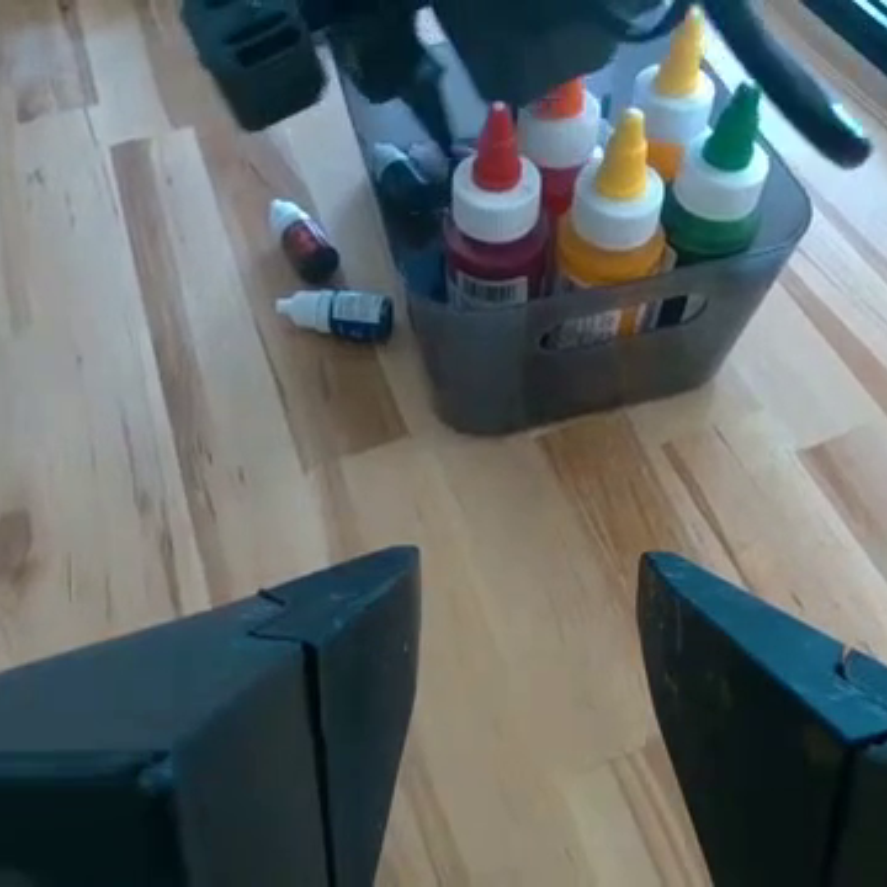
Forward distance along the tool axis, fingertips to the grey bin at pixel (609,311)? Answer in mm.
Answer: 152 millimeters
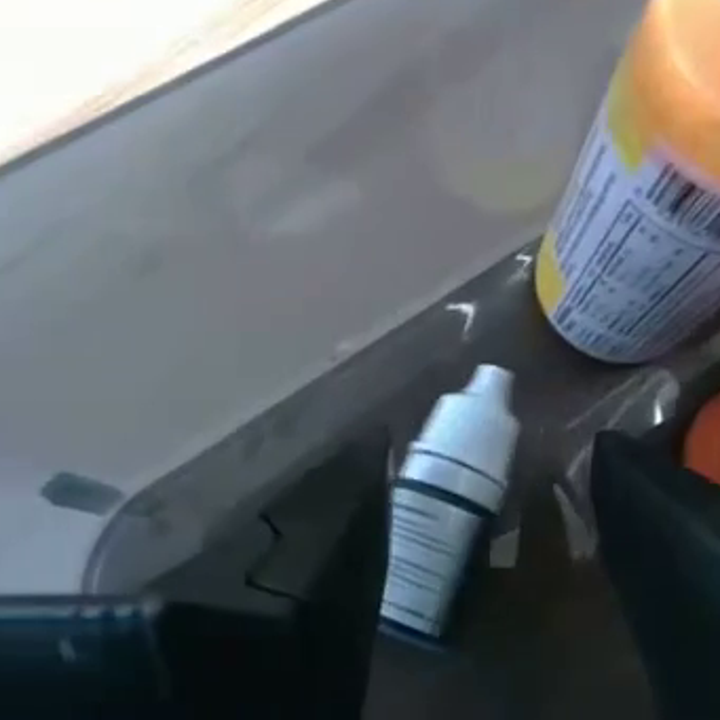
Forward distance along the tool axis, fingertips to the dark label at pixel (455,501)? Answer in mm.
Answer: 6 millimeters
